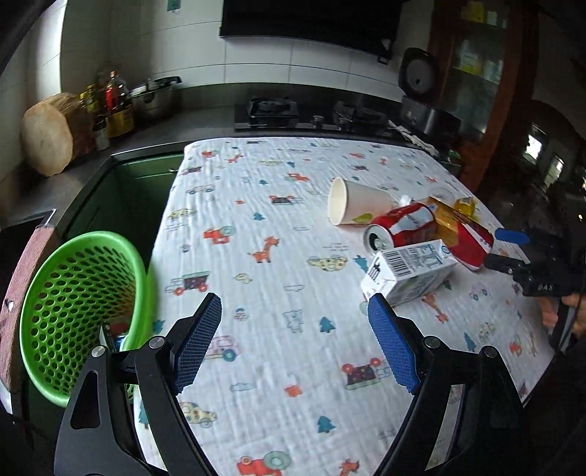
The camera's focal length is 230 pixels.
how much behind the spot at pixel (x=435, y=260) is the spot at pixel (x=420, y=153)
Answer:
About 18.3 in.
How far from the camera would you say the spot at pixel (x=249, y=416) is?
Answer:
About 5.8 in.
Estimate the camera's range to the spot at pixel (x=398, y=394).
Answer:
About 6.6 in.
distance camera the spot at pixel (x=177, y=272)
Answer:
About 9.8 in.
